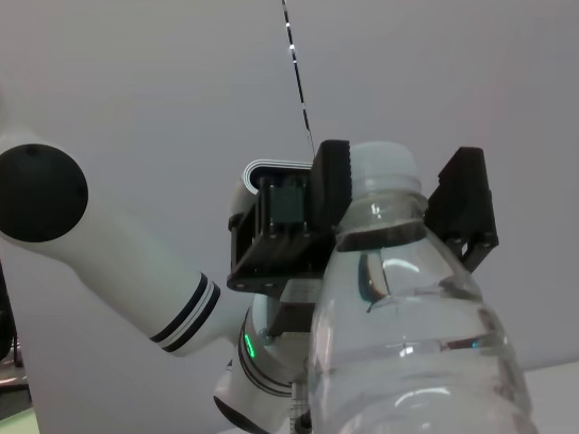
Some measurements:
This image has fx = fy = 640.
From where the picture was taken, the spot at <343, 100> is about 0.797 metres away.
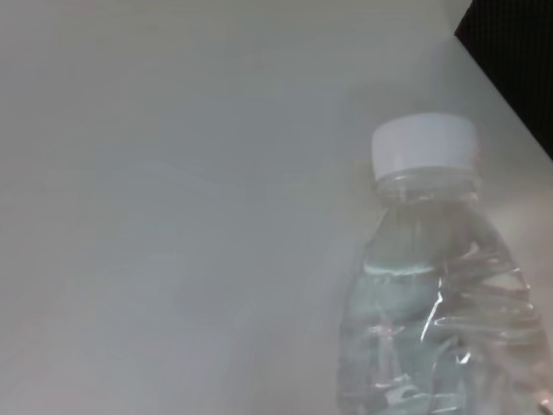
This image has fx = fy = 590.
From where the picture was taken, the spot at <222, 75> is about 0.217 metres away.
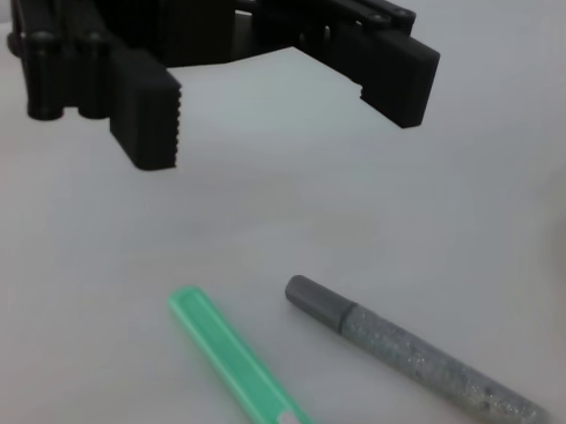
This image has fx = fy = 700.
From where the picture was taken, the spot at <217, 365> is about 0.272 metres away.
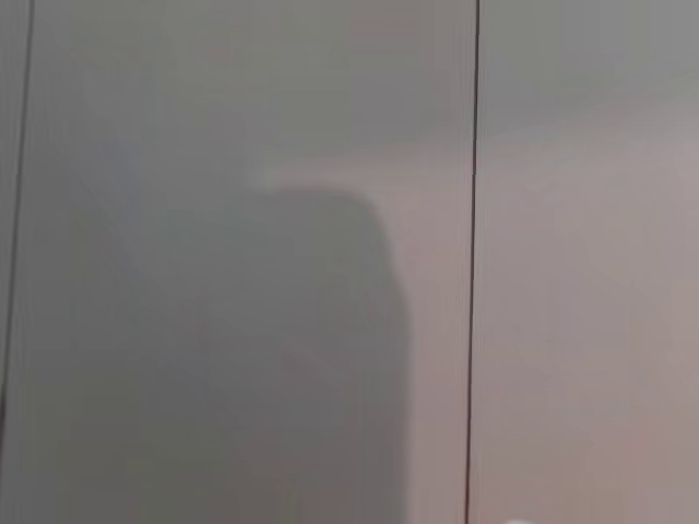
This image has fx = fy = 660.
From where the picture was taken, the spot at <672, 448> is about 0.487 metres away.
